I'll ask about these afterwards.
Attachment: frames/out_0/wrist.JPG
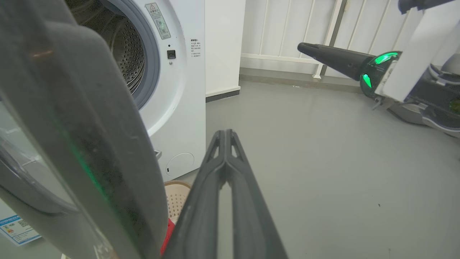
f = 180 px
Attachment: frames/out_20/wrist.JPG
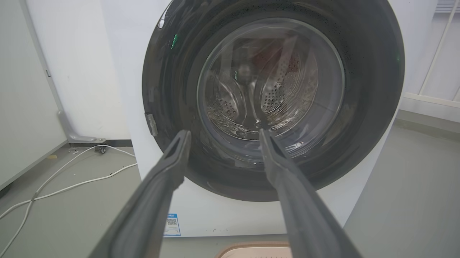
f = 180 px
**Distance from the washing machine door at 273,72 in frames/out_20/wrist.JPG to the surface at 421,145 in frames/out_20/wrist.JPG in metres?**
1.36

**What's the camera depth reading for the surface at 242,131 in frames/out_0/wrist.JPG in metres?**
1.04

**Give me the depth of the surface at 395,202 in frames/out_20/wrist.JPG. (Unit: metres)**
0.70

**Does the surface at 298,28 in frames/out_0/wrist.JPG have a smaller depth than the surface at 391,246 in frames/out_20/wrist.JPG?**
no

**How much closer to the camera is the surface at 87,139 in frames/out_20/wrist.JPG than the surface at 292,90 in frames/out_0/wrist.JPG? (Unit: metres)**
0.68

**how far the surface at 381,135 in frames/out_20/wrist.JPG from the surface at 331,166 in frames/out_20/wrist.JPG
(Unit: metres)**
0.12

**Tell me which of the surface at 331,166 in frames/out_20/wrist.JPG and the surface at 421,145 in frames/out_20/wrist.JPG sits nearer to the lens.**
surface at 331,166 in frames/out_20/wrist.JPG

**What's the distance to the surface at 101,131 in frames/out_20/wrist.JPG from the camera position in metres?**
1.03

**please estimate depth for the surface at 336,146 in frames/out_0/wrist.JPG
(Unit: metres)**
0.95

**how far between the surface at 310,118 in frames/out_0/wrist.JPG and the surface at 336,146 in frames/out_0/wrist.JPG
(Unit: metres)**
0.30

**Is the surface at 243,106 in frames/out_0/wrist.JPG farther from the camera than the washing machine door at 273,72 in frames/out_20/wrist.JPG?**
yes

